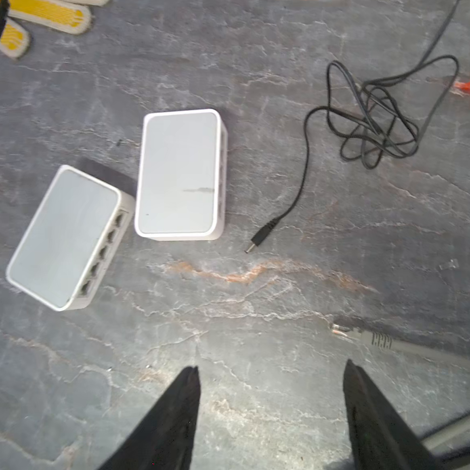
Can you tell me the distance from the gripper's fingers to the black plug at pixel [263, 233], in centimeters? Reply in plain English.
The gap from the gripper tips to the black plug at pixel [263, 233] is around 14.0 centimetres.
